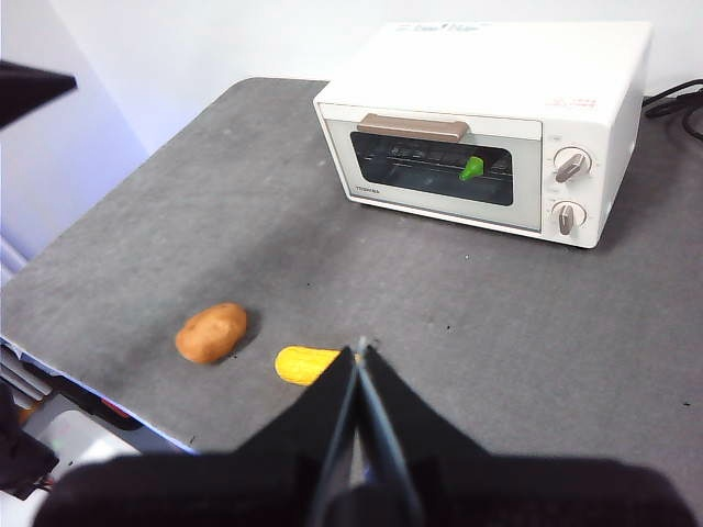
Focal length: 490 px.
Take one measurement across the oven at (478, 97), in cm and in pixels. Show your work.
Real span ≈ 25.9 cm
Opposite edges: (459, 222), (489, 25)
Apparent span = sqrt((489 - 459)^2 + (222 - 25)^2) = 199 px
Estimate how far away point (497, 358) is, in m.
0.560
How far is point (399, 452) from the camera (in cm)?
8.1
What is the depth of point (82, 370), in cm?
69.7
